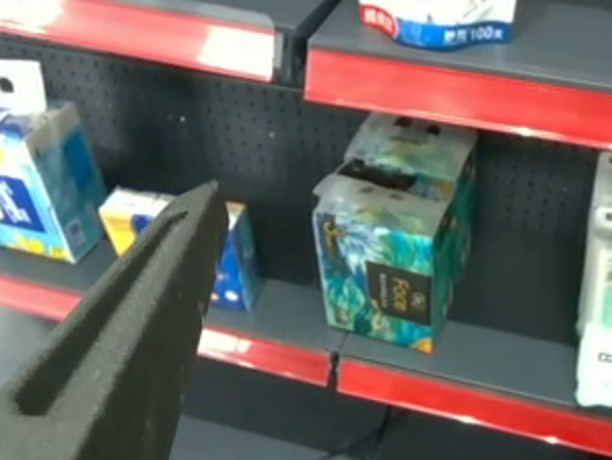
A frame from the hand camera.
Q: Quick one: depth of the point at (91, 139), in centimeters? A rough figure will do.
A: Around 109 centimetres
Q: Next: the teal box near (394, 250) or the point at (474, 273), which is closer to the camera?
A: The teal box near (394, 250)
Q: What depth does the camera see the point at (250, 384) at, in centimeters? A rough figure will do.
A: Around 117 centimetres
